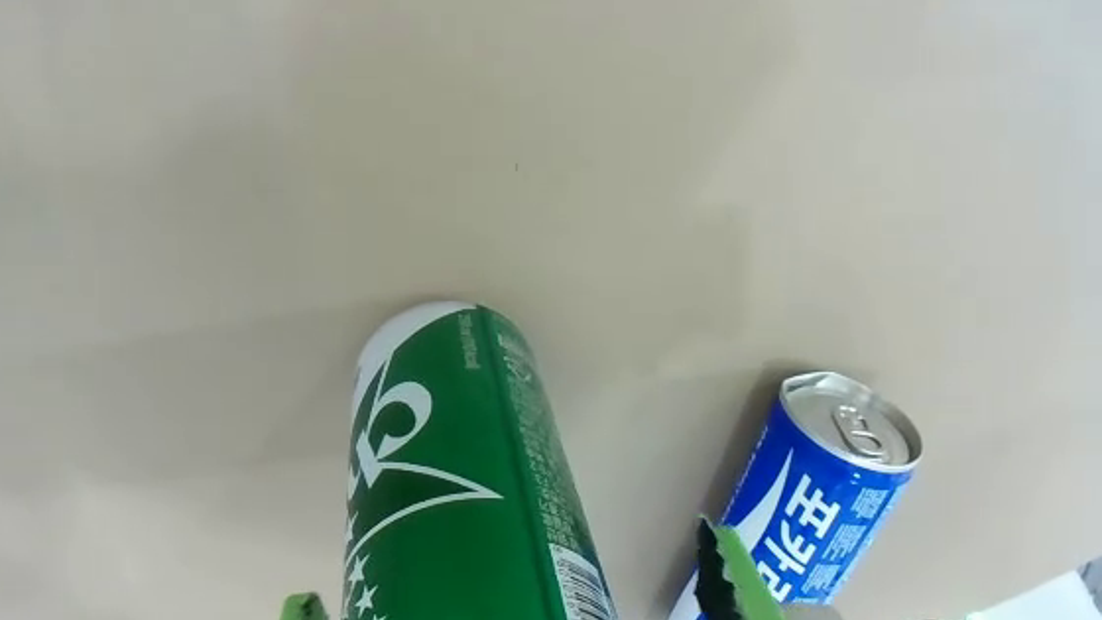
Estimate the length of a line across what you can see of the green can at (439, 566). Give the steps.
Physical size ≈ 4.6 cm
Endpoints: (344, 582), (591, 543)
Size in the image = sqrt((591 - 344)^2 + (582 - 543)^2) = 250 px
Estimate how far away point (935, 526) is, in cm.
28.4
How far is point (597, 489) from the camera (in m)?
0.244
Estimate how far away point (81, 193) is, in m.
0.169
